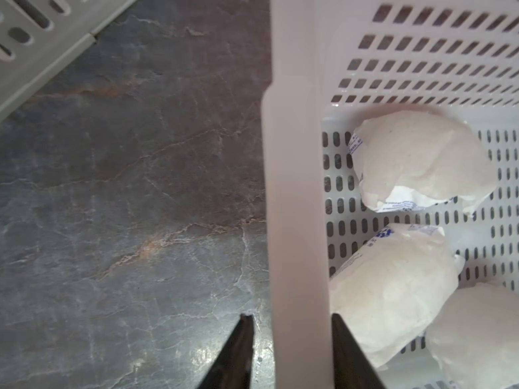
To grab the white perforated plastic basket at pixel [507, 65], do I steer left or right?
right

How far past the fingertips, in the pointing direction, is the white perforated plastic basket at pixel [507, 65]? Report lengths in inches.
3.7

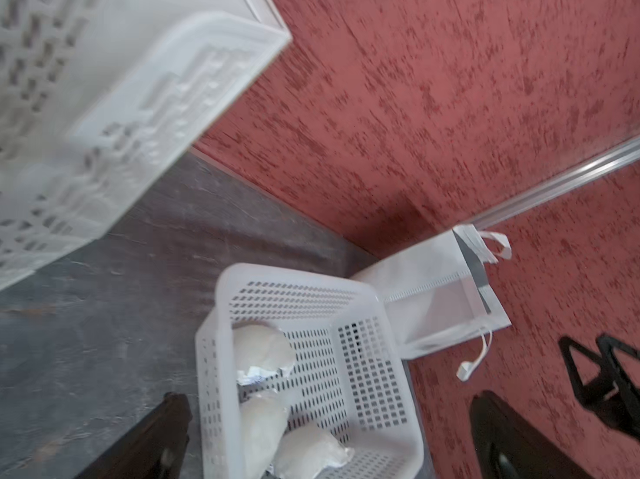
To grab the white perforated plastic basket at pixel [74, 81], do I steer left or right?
left

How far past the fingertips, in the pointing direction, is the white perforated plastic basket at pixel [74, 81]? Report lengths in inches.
6.8

